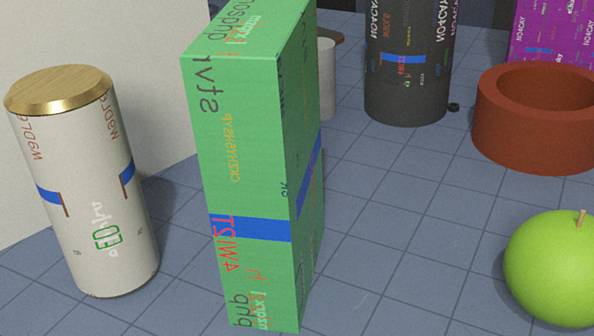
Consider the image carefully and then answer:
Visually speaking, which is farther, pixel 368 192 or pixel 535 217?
pixel 368 192

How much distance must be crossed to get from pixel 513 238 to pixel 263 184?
0.477 ft

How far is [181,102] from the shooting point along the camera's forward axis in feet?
1.43

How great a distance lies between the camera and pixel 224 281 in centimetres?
29.2

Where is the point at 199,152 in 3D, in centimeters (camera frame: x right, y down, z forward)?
(-4.4, -0.7, 24.6)

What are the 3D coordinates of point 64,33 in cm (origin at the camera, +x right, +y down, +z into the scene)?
(-14.9, -8.6, 35.1)

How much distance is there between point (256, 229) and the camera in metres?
0.27

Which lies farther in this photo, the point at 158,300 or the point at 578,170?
the point at 578,170

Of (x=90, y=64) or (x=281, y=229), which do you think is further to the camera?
(x=90, y=64)

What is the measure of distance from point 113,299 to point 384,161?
0.23m

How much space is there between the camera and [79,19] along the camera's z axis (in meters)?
0.35

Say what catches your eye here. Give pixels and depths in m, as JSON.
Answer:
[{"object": "box", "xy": [260, 154], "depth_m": 0.240}]

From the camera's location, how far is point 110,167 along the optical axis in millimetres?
290

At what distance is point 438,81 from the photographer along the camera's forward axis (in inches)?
18.21

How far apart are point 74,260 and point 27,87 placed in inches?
4.02

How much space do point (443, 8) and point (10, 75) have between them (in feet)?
1.01

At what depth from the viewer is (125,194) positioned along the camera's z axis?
0.30 metres

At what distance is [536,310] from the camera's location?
285mm
